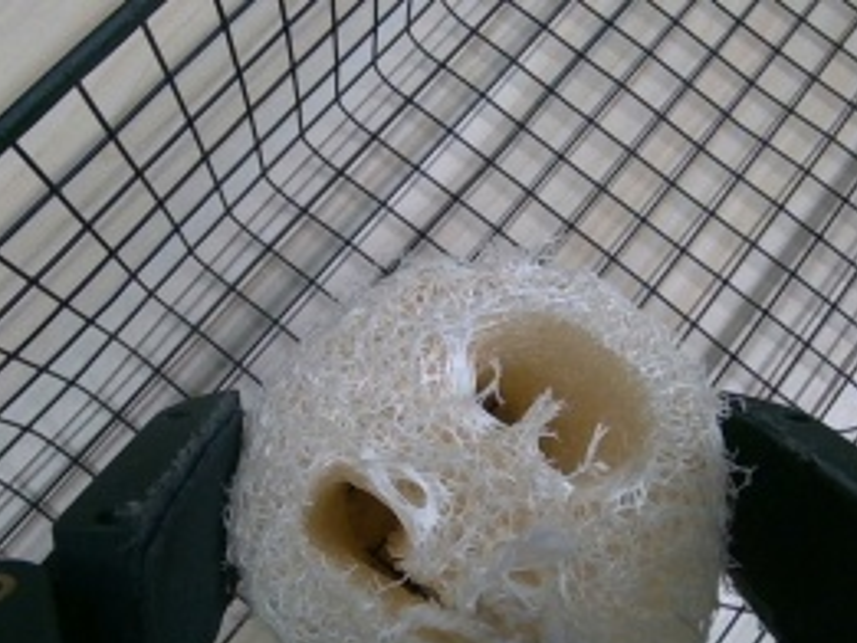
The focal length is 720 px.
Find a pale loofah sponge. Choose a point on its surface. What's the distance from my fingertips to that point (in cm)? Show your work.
Where the fingertips would meet: pixel (474, 441), depth ≈ 11.4 cm
Pale loofah sponge: pixel (477, 516), depth ≈ 7.1 cm
Ahead = object depth - fingertip depth = 7.1 - 11.4 = -4.3 cm
Right of the fingertips ≈ -0.3 cm
Down from the fingertips ≈ 0.5 cm
Total distance = √(ahead² + right² + down²) = √((-4.3)² + (-0.3)² + 0.5²) = 4.3 cm
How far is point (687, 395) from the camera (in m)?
0.08
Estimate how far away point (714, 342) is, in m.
0.17
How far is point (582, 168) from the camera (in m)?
0.18
